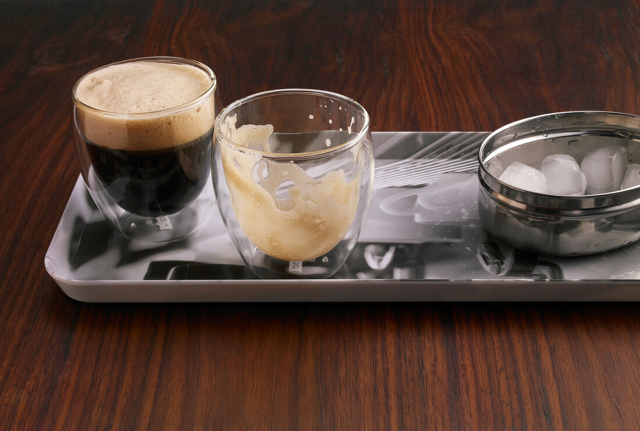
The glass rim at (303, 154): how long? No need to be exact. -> Approx. 79 millimeters
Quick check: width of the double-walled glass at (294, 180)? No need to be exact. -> Approx. 83 millimeters
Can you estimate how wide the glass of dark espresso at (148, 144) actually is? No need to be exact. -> Approx. 75 millimeters
